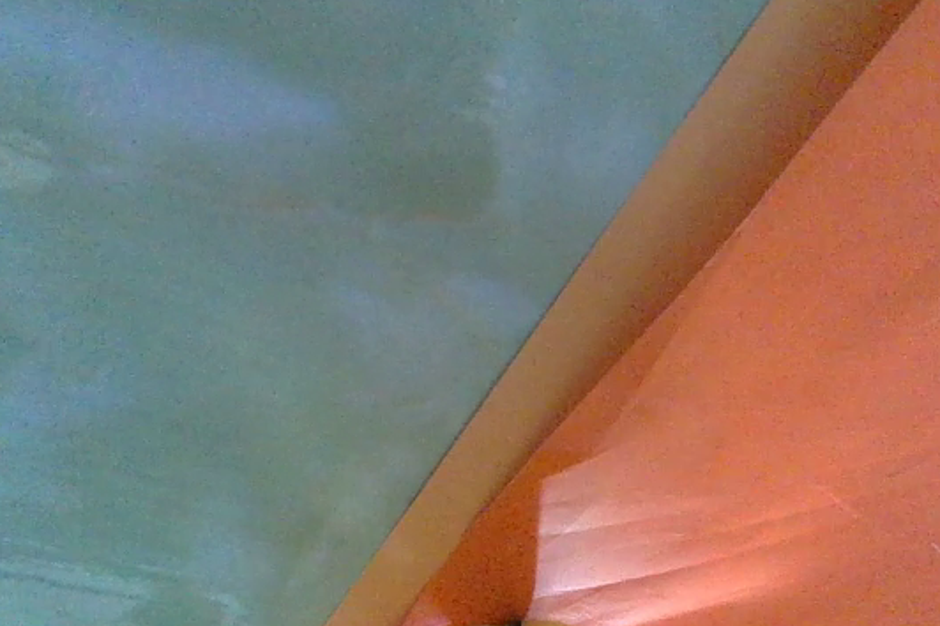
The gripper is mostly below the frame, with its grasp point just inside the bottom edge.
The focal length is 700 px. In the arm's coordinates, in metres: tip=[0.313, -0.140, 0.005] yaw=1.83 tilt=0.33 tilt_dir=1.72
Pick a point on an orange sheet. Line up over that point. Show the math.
Orange sheet: pixel (804, 501)
Where the gripper would land: (511, 611)
Error right in the image ≈ 0.037 m
Error up in the image ≈ 0.016 m
Image right, in the arm's axes = (cos(yaw), sin(yaw)) = (cos(1.83), sin(1.83)) = (-0.256, 0.967)
Image up, in the arm's axes = (-sin(yaw), cos(yaw)) = (-0.967, -0.256)
Move = error right · image right + error up · image up = 0.037 · (-0.256, 0.967) + 0.016 · (-0.967, -0.256) = (-0.025, 0.032) m
Target = tip + move = (0.313, -0.140) + (-0.025, 0.032) = (0.288, -0.108) m
Length of the move = √((-0.025)² + 0.032²) = 0.041 m
Lined up already (within 0.02 m)? 0.041 ≥ 0.02, so no
